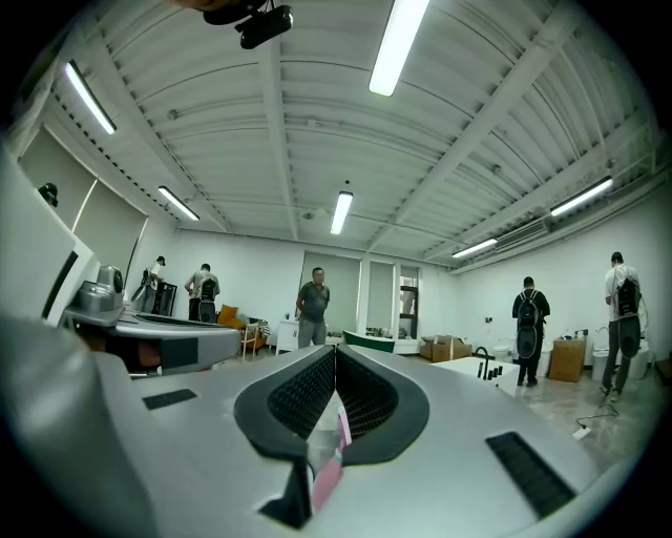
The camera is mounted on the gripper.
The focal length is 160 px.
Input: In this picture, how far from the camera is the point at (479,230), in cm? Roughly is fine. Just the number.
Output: 249
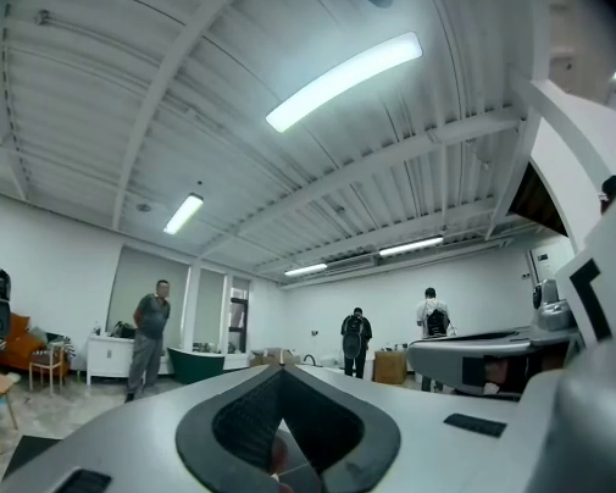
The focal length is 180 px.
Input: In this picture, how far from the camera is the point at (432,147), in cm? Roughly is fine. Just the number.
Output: 166
